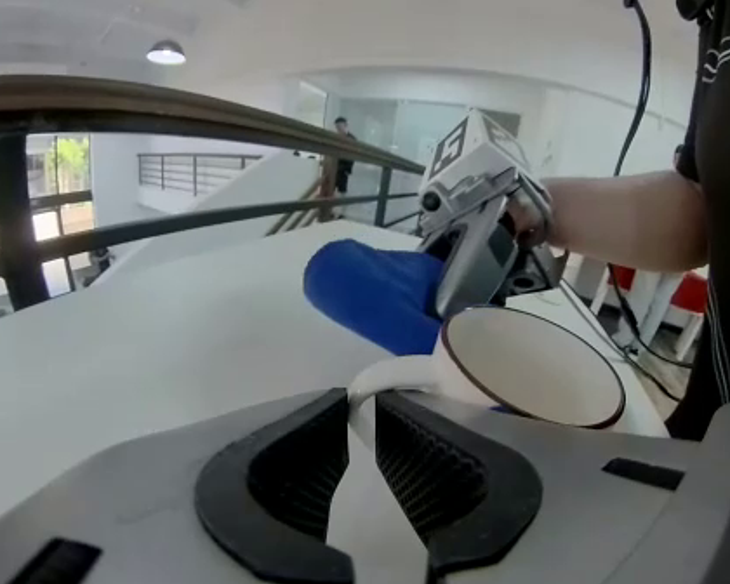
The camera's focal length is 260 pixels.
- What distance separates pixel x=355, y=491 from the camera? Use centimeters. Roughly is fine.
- 13 cm.
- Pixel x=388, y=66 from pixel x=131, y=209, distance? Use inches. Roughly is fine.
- 228 in.
